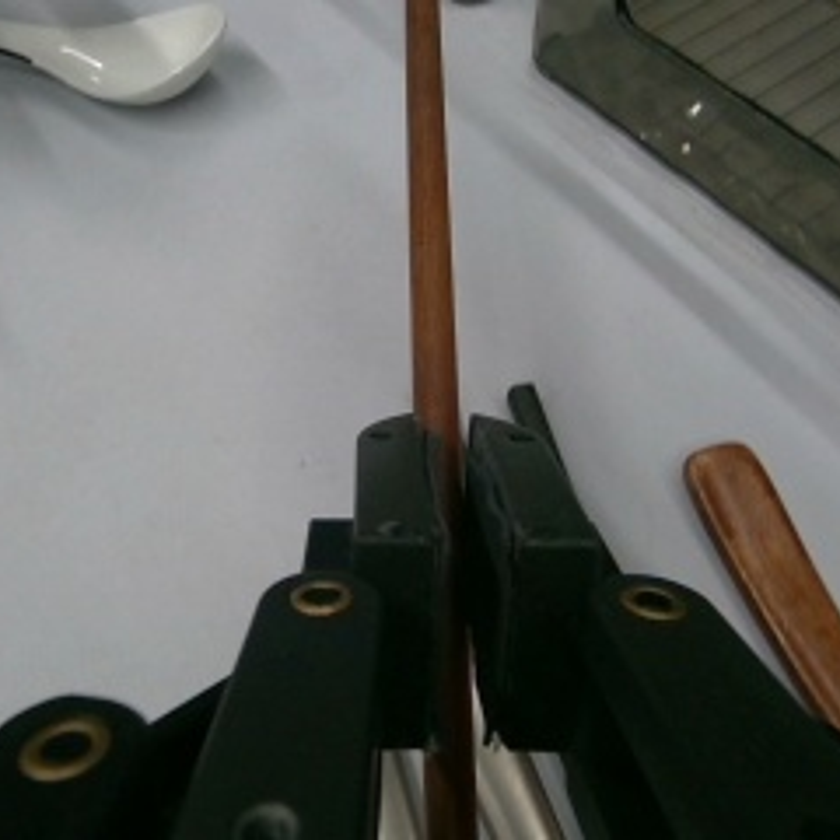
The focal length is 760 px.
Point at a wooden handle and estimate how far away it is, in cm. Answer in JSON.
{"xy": [782, 586], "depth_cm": 14.9}
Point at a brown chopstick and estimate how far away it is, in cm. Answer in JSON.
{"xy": [428, 225], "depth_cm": 10.2}
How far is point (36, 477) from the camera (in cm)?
18.3
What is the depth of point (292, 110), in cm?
23.8
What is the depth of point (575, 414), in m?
0.18
